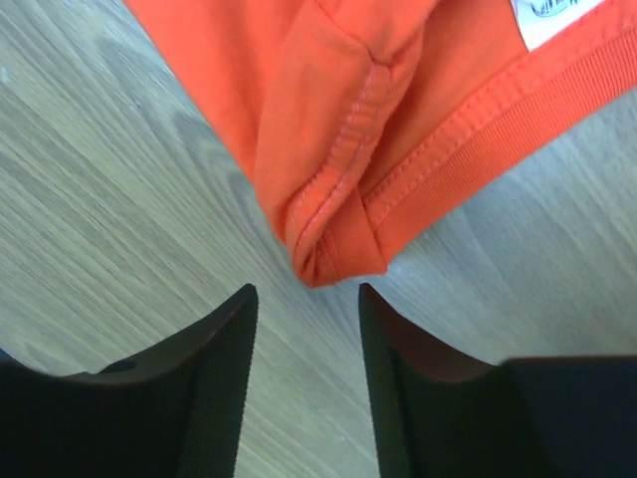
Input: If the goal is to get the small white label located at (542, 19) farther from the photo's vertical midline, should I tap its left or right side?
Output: left
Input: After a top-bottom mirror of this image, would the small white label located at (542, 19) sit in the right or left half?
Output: right
